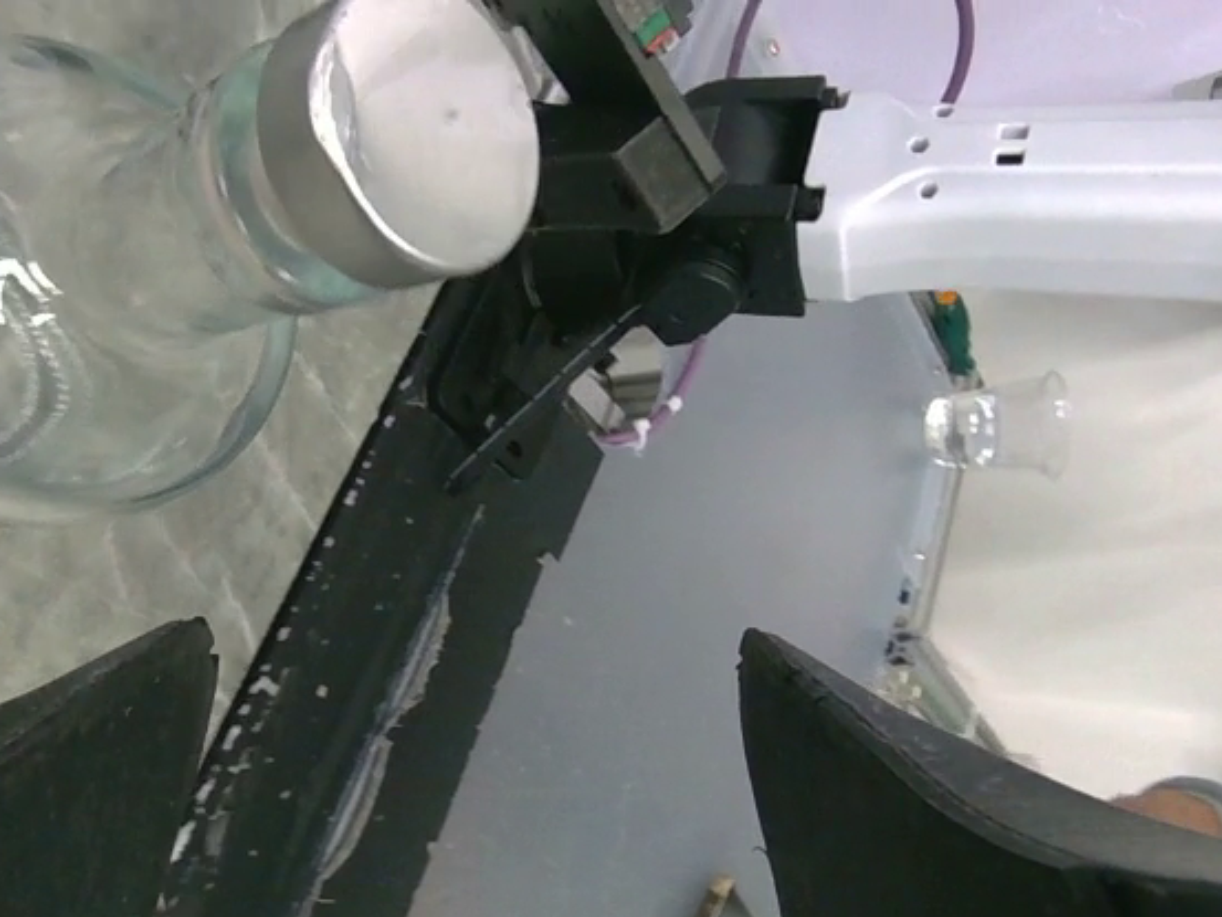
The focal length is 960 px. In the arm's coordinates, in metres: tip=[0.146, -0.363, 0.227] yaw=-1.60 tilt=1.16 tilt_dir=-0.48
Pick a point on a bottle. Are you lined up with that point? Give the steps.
Bottle: pixel (62, 237)
Spot straight below the gripper: (13, 628)
Error right in the image ≈ -0.051 m, after correcting for the viewing angle (in raw pixels, the point is right of the landing spot)
Error up in the image ≈ 0.063 m
Image right, in the arm's axes = (cos(yaw), sin(yaw)) = (cos(-1.60), sin(-1.60)) = (-0.029, -1.000)
Image up, in the arm's axes = (-sin(yaw), cos(yaw)) = (1.000, -0.029)
Move = error right × image right + error up × image up = -0.051 × (-0.029, -1.000) + 0.063 × (1.000, -0.029) = (0.064, 0.049) m
Target = tip + move = (0.146, -0.363) + (0.064, 0.049) = (0.210, -0.314) m
Distance to move = √(0.064² + 0.049²) = 0.081 m
Lined up (within 0.02 m)? 0.081 ≥ 0.02, so no
